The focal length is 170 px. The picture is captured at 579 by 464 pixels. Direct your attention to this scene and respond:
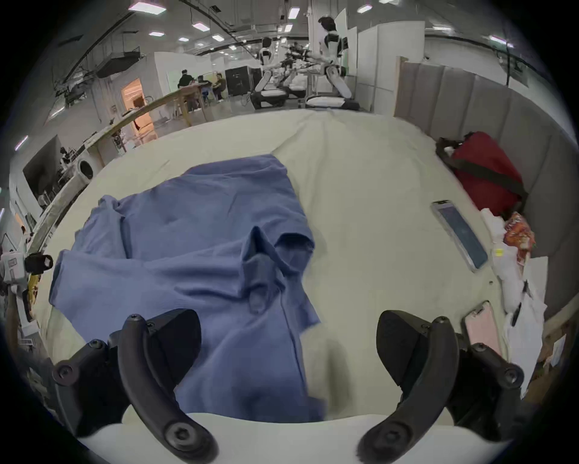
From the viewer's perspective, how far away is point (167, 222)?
227 millimetres

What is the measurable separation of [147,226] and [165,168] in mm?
269

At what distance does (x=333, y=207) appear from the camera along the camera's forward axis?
9.36 inches

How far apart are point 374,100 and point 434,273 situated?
10.815 ft

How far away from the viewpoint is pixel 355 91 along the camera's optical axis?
2.54 meters

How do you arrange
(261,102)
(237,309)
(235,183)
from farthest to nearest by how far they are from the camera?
(261,102) > (235,183) > (237,309)

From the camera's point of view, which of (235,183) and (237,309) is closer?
(237,309)

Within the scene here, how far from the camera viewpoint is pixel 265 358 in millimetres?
117

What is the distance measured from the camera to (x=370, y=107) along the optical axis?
7.621ft

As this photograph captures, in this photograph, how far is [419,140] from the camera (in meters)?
0.44

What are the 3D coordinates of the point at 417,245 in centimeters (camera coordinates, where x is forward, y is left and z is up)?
(18.9, -17.3, -1.8)

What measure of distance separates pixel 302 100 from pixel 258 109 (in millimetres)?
1127

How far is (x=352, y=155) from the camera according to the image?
34.4 cm

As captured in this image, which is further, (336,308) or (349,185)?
(349,185)

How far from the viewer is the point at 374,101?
215.1 centimetres

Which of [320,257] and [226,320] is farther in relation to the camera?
[320,257]

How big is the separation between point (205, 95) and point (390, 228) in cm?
682.7

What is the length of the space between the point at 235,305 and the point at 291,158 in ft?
0.97

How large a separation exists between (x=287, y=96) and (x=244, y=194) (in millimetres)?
3755

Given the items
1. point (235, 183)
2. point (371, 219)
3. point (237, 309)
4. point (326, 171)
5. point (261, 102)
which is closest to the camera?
point (237, 309)

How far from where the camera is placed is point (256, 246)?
0.603 feet

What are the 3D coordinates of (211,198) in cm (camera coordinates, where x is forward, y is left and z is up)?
(24.7, 12.3, 5.3)

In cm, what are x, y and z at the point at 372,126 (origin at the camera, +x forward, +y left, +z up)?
(51.0, -30.8, 39.1)
